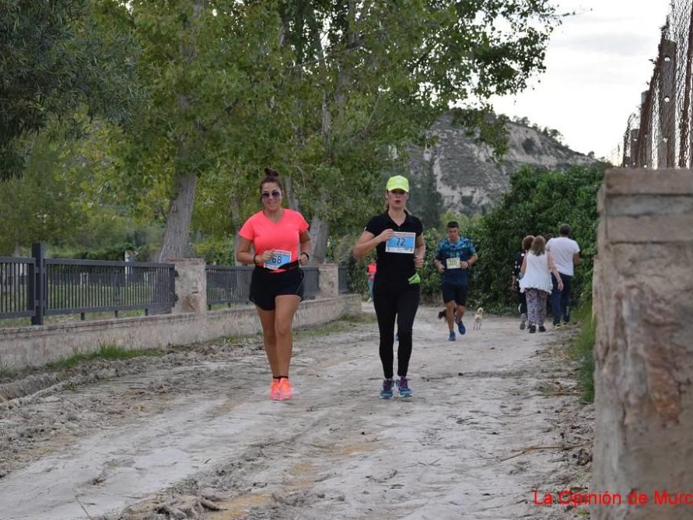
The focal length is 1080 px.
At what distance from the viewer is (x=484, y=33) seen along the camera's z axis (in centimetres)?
3473

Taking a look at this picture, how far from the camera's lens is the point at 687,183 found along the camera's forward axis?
3.52 metres

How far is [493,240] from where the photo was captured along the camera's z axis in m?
31.9

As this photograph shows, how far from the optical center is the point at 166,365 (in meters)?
14.1

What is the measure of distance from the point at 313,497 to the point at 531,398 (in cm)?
430

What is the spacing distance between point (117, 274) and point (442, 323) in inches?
432

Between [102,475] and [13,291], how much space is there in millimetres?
7732

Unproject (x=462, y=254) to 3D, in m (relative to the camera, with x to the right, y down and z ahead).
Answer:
(1.94, -0.08, 18.05)

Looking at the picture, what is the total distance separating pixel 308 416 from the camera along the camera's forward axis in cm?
889

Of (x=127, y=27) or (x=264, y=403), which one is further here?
(x=127, y=27)

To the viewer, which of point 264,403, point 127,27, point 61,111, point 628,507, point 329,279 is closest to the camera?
point 628,507

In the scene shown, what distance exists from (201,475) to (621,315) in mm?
3570

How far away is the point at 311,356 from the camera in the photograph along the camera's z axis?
15478mm

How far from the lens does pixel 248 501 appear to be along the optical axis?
18.9 ft

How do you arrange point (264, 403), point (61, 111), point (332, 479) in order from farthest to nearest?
point (61, 111)
point (264, 403)
point (332, 479)

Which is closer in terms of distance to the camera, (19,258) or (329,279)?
(19,258)

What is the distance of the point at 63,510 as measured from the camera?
5587mm

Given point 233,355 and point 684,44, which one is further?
point 233,355

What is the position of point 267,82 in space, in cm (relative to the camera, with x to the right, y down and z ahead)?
(-170, -384, 2327)

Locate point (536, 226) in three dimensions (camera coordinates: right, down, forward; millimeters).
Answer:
(5283, -942, 30070)

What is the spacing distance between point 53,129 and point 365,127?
17943 mm

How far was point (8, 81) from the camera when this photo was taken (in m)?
11.3

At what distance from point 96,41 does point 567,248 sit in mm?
10689
